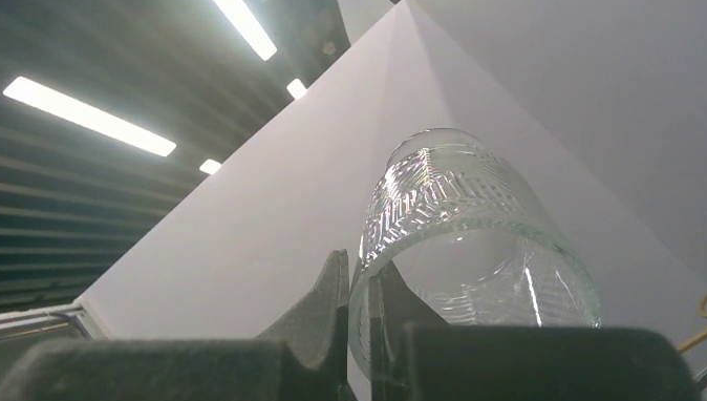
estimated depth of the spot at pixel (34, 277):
317.0 centimetres
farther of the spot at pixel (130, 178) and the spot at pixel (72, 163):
the spot at pixel (130, 178)
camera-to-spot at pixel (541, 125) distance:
94.8 centimetres
